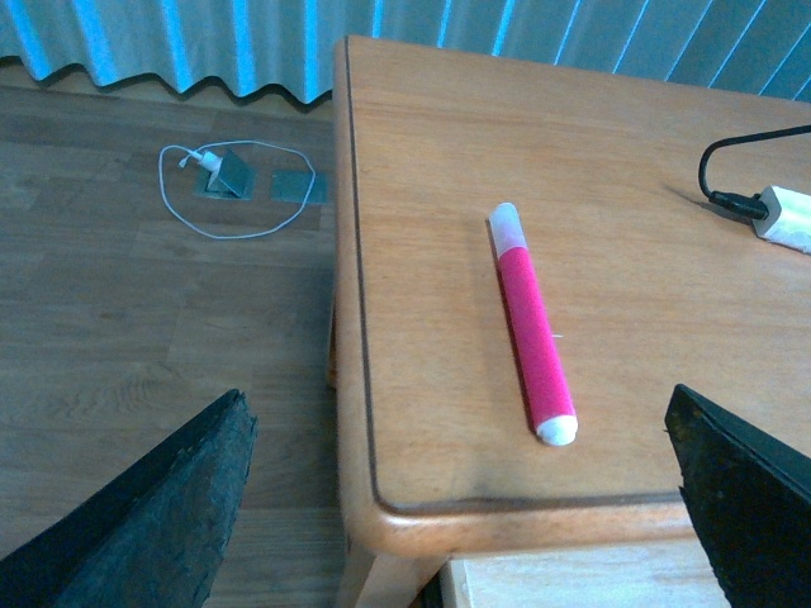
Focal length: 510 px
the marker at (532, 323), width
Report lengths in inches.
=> 0.6
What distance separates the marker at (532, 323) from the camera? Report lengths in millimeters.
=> 209
